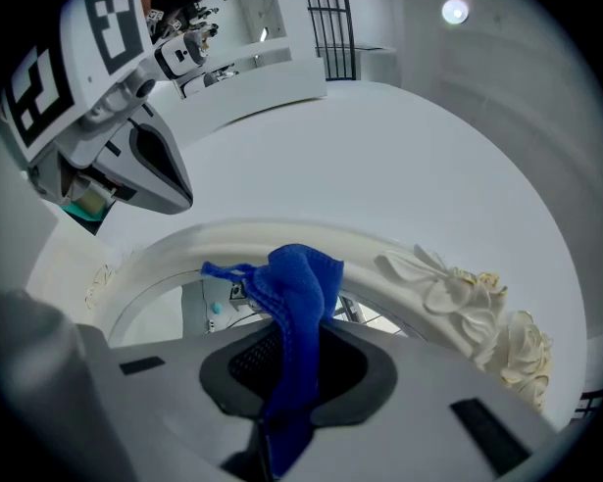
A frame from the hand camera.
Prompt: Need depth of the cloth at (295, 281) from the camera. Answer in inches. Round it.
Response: Depth: 4 inches.

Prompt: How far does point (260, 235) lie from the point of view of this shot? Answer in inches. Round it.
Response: It's roughly 5 inches from the lens.

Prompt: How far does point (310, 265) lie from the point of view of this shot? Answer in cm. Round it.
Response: It's about 10 centimeters away.

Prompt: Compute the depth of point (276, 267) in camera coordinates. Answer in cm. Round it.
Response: Approximately 10 centimeters.

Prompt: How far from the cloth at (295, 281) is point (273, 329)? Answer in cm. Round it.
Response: Estimated: 3 centimeters.

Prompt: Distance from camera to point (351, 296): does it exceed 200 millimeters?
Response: no

